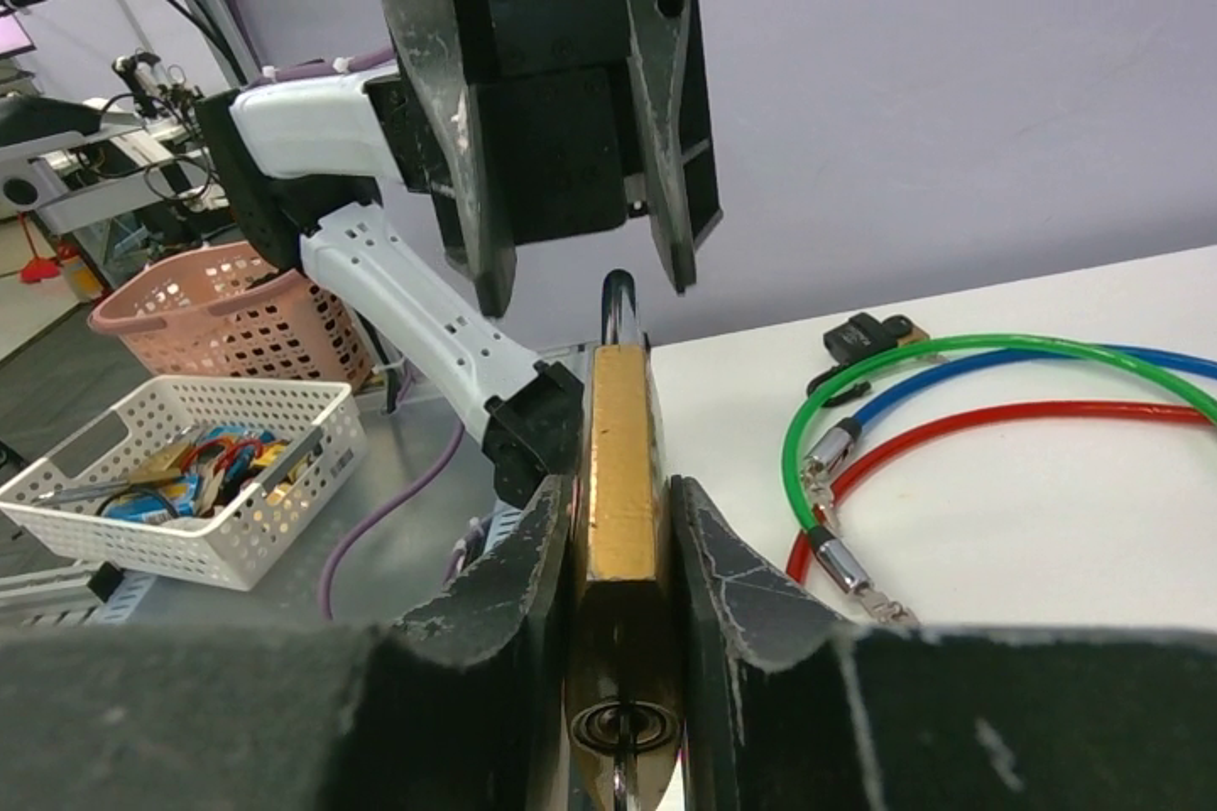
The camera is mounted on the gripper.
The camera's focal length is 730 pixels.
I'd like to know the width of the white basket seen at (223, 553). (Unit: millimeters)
314 mm
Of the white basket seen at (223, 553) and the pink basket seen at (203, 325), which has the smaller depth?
the white basket
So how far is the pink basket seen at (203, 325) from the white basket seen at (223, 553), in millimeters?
311 mm
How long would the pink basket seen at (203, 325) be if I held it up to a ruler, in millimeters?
296 mm
